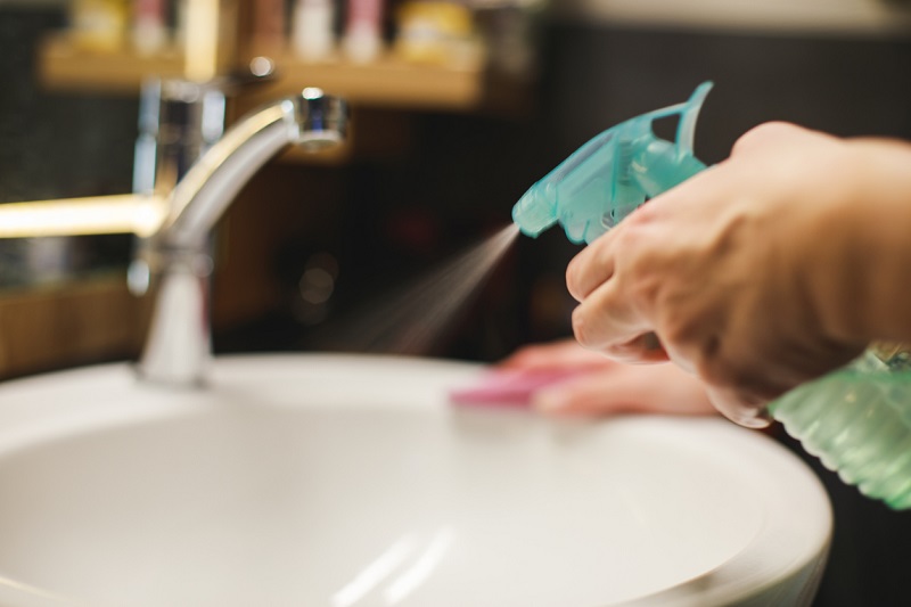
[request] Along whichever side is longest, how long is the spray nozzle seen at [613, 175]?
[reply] 4.3 inches
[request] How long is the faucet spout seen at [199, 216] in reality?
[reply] 7.6 inches
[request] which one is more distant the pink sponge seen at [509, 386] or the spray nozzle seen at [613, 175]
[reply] the pink sponge
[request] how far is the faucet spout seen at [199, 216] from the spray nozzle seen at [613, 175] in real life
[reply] 11.8 inches
